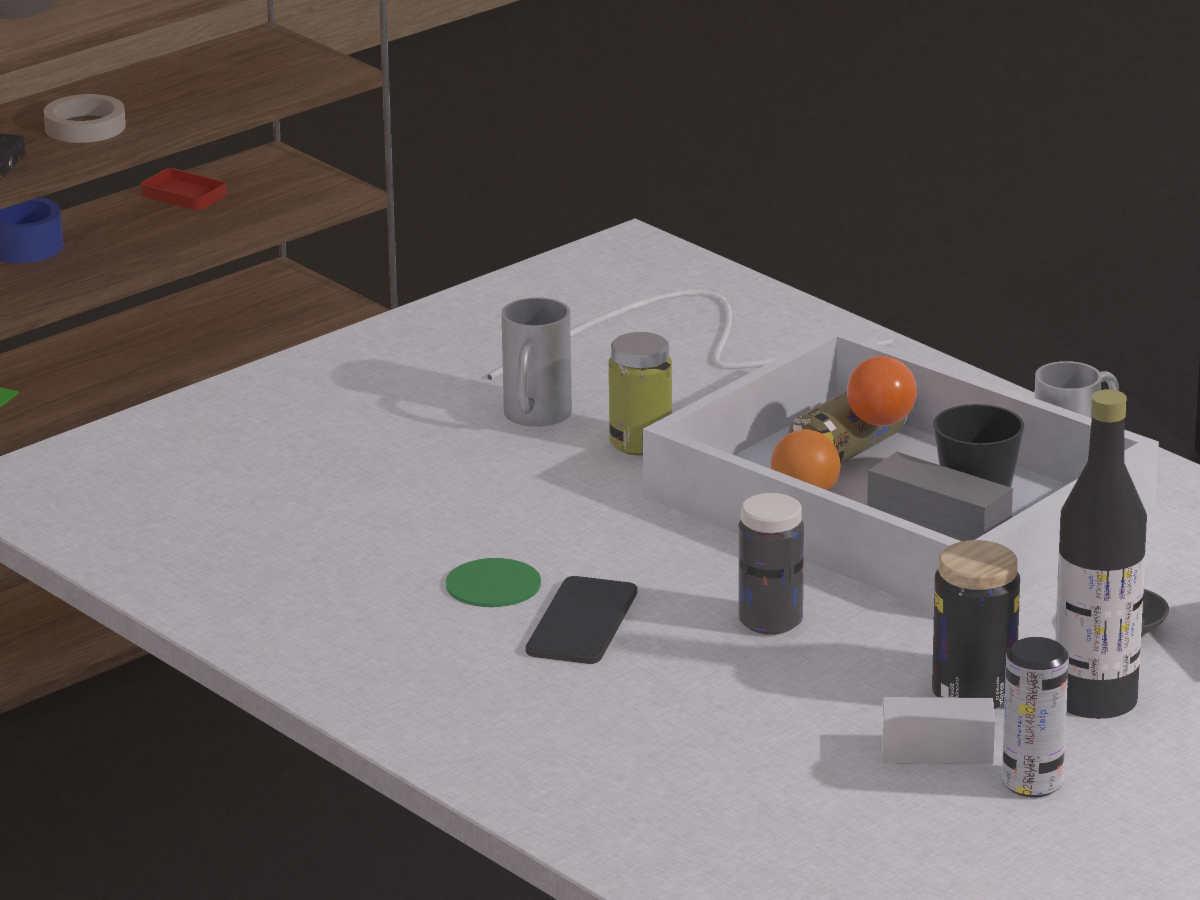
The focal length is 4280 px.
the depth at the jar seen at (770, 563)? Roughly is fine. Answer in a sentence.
The distance between the lens and the jar seen at (770, 563) is 392cm.
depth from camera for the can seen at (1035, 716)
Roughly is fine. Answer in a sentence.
The z-distance from the camera to the can seen at (1035, 716) is 366cm.
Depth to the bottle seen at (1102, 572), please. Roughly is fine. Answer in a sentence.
In camera coordinates, the bottle seen at (1102, 572) has a depth of 375cm.
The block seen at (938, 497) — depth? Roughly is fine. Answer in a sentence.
In this image, the depth of the block seen at (938, 497) is roughly 409cm.
